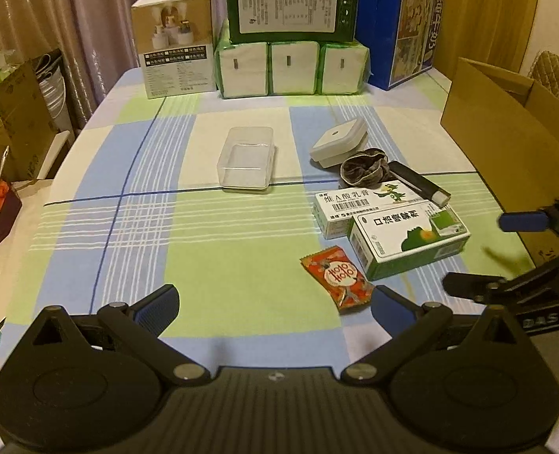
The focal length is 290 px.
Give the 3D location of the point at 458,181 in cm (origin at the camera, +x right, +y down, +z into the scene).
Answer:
(24.3, -6.0, 34.4)

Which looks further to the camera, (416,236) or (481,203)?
(481,203)

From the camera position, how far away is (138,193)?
319 millimetres

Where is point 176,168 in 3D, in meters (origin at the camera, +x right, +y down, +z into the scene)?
(-0.128, -0.072, 0.346)

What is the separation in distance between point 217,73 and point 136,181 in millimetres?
227

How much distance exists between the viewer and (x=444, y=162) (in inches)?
14.43

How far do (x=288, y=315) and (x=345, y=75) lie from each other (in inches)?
16.01

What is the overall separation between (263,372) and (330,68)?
48.5 centimetres

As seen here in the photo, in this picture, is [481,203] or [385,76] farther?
[385,76]

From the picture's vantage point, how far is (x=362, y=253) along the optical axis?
25.4 centimetres

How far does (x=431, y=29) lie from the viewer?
1.627ft

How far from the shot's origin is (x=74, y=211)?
299 millimetres

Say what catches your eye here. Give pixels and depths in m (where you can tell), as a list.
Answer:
- small white case [338, 143]: 0.308 m
- blue carton [401, 28]: 0.409 m
- white carton [174, 47]: 0.398 m
- green carton [291, 5]: 0.349 m
- bench [133, 218]: 0.295 m
- clear plastic container [248, 157]

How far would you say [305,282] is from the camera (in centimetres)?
25.3

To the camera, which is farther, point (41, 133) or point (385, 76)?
point (41, 133)

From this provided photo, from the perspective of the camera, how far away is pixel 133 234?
0.924 feet

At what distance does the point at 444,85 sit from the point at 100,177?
2.338 feet

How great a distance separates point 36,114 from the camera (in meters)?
0.826
